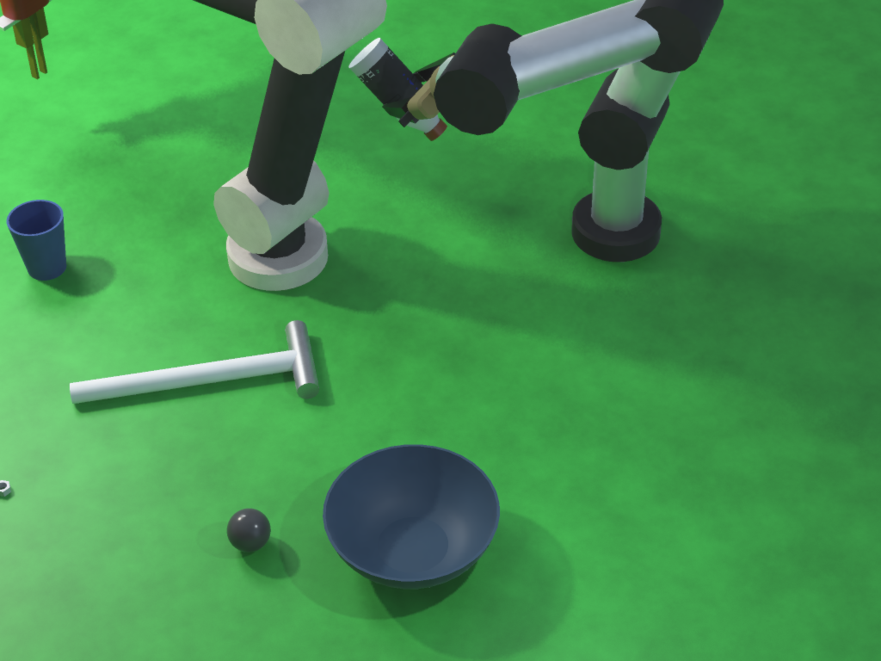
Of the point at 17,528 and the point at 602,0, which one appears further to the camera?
the point at 602,0

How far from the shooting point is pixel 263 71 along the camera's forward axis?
2451mm

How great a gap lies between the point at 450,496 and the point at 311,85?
485 mm

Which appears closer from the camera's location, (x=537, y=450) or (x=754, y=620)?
(x=754, y=620)

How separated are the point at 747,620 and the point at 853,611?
0.113 m

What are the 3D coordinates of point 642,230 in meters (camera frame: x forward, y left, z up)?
(2.122, -0.260, 0.129)

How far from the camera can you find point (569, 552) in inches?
70.50

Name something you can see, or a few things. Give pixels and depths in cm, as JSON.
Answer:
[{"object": "ball", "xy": [249, 530], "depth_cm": 176.6}, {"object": "hammer", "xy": [212, 372], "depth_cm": 196.8}]

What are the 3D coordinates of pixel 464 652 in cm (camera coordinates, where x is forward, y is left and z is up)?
(169.9, -2.4, -33.3)

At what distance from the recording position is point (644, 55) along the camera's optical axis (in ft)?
6.220

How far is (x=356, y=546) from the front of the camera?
178.4 centimetres

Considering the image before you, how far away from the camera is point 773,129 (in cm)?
232.8

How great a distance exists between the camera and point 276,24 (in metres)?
1.776

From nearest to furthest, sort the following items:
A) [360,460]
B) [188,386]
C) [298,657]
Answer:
[298,657] < [360,460] < [188,386]

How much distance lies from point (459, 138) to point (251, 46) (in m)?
0.394

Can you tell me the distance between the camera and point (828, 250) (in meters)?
2.141

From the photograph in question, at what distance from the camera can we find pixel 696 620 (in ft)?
5.651

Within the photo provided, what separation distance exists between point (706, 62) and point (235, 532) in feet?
3.629
